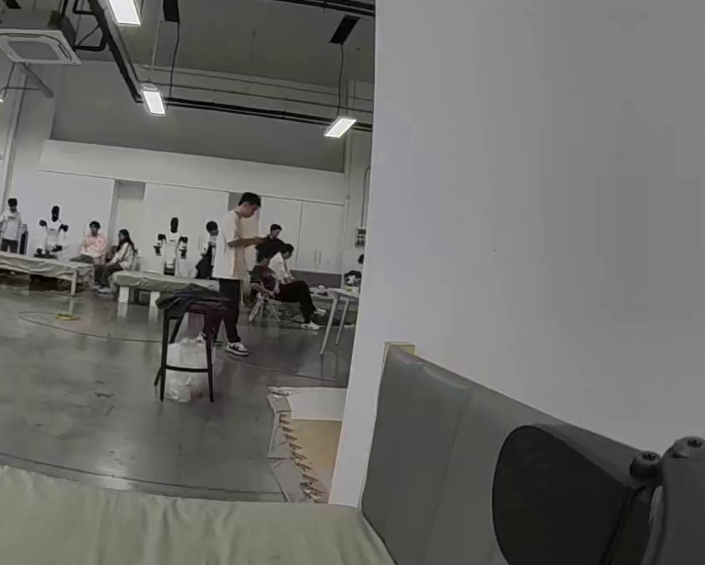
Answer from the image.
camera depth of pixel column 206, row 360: 3.0 meters.
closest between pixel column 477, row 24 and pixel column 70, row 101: Pixel column 477, row 24.
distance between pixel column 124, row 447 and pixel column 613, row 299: 2.2 meters.
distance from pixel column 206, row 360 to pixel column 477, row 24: 2.7 meters.
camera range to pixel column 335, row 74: 9.6 meters.
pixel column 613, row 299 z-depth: 0.5 meters.
